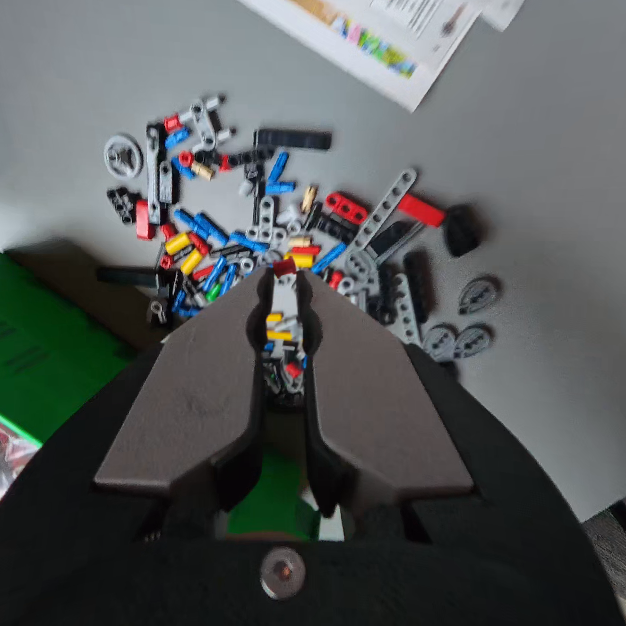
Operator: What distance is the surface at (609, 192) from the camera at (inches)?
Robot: 7.4 in
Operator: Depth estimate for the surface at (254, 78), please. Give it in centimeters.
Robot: 19.0 cm
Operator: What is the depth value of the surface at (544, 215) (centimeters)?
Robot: 19.5 cm
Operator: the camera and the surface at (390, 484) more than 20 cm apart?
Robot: no
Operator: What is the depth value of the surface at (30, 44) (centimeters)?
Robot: 19.8 cm
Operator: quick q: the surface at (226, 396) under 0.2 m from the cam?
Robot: yes
